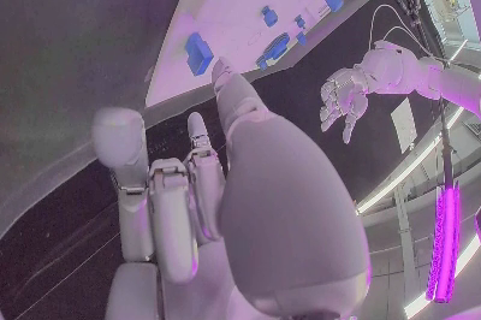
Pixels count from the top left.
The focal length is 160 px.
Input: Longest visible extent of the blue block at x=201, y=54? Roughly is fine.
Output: I make the blue block at x=201, y=54 about 0.03 metres.
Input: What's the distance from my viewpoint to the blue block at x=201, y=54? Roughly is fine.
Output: Estimated at 0.12 metres.
